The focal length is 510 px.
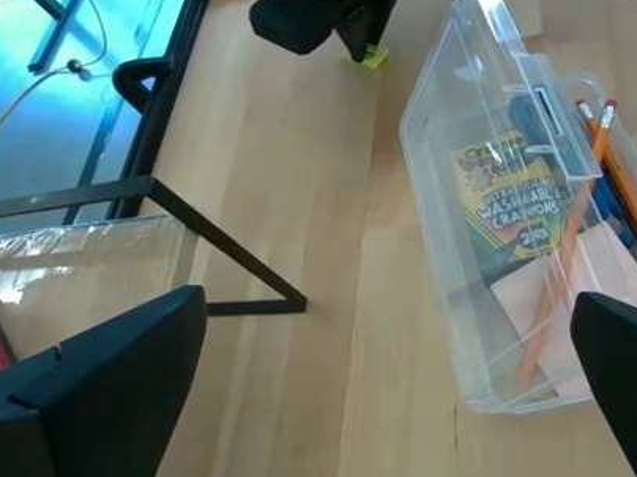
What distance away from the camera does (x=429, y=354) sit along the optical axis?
13.20 inches

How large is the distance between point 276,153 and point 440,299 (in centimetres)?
21.4

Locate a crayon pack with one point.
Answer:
[519, 197]

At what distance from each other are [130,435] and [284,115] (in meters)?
0.441

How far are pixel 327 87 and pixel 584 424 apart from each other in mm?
355

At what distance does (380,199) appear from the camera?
0.406 m

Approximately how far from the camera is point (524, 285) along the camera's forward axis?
0.327m

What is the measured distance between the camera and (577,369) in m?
0.293

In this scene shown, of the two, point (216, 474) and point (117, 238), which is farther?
point (216, 474)

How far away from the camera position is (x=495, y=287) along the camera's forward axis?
330 millimetres

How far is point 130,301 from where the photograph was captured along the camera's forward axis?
0.866 feet

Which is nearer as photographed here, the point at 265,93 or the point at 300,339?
the point at 300,339

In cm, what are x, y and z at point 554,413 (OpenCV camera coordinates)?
(13.7, 10.2, 29.1)

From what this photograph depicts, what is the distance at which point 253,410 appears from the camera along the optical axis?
0.371 metres

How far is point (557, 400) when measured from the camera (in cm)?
29.2

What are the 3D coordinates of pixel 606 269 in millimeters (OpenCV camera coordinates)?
(166, 18, 286)

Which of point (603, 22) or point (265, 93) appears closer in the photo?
point (603, 22)

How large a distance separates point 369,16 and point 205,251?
0.822ft
